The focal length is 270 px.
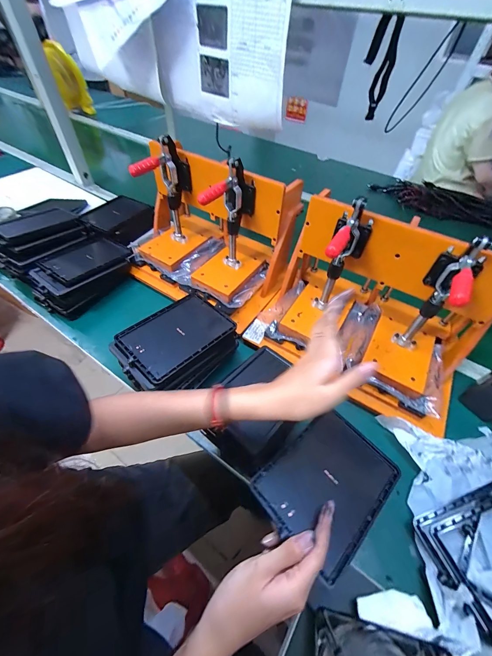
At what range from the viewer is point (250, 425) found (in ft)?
1.331

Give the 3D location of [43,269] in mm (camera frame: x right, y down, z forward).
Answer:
(-422, -123, 578)

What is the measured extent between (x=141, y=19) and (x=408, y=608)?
94.8 cm

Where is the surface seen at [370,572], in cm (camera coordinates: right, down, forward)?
(15.5, 30.3, 35.1)

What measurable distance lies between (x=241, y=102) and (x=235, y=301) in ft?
1.212

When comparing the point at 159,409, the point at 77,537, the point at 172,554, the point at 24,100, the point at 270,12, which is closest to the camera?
the point at 77,537

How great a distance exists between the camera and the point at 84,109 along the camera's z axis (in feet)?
5.194

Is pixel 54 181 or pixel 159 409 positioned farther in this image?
pixel 54 181

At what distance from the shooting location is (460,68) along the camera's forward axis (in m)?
1.504

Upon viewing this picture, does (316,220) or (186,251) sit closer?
(316,220)

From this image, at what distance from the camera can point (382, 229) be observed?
426mm

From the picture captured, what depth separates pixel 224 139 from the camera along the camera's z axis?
3.981ft

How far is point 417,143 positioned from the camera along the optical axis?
1963 mm

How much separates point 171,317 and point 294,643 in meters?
0.437

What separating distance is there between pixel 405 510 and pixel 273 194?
1.788 ft

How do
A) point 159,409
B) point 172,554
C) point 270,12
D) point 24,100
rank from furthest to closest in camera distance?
point 24,100 → point 172,554 → point 270,12 → point 159,409

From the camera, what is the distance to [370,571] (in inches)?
13.86

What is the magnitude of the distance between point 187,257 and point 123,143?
1294mm

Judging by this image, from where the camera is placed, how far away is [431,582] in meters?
0.343

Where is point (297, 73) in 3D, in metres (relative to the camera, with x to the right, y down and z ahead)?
(0.148, -0.734, 0.759)

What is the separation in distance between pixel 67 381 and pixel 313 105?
2.836 meters

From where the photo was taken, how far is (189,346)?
1.433 ft

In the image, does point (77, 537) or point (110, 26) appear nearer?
point (77, 537)
